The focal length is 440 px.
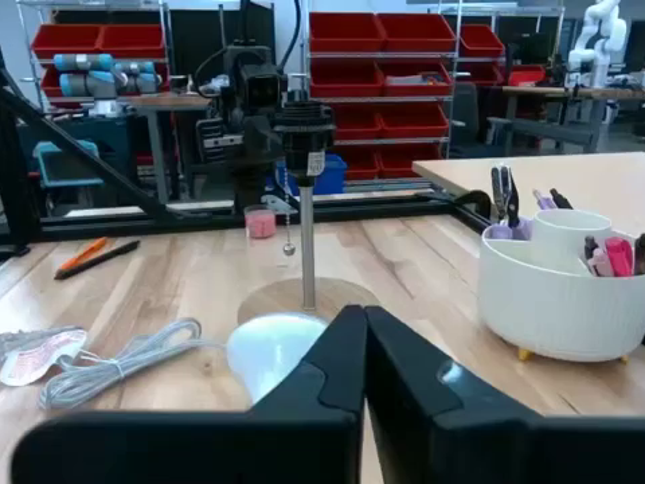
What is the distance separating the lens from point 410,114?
341.0 centimetres

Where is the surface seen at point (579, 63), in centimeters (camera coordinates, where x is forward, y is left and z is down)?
(291.6, -174.5, -120.8)

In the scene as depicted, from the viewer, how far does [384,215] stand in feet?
2.54

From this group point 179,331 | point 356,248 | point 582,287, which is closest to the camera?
point 582,287

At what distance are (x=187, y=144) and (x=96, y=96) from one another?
75.7 cm

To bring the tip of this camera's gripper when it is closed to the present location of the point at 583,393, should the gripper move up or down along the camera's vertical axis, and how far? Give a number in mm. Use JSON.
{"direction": "down", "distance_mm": 105}

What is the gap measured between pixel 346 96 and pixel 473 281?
287.3 cm

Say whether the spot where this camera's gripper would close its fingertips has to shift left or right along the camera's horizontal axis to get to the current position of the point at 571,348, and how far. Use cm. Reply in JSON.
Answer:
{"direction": "right", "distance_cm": 19.6}

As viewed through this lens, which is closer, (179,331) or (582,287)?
(582,287)

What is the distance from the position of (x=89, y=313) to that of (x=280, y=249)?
26.5cm

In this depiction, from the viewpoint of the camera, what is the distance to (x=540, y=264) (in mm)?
390

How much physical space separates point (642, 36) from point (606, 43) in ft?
5.92

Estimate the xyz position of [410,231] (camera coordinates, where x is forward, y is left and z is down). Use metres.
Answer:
(0.708, -0.143, -0.016)

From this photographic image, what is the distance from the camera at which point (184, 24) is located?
144.57 inches

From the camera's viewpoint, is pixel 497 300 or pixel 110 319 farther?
pixel 110 319

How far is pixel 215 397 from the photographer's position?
355mm

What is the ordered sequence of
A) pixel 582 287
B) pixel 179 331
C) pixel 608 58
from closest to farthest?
1. pixel 582 287
2. pixel 179 331
3. pixel 608 58

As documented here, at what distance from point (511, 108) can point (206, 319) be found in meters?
3.91

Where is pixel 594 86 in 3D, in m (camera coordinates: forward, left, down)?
(2.935, -1.857, -1.060)

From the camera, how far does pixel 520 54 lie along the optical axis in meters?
4.04

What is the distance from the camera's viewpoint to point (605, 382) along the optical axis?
36.2cm

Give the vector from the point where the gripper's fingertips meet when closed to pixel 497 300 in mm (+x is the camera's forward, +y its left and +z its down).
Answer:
(281, -148, 34)

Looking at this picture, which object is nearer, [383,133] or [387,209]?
[387,209]

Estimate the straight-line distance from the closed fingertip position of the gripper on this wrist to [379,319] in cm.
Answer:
1.6

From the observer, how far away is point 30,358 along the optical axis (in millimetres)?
392

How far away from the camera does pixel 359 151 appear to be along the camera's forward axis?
3394 mm

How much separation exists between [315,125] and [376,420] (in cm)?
28.8
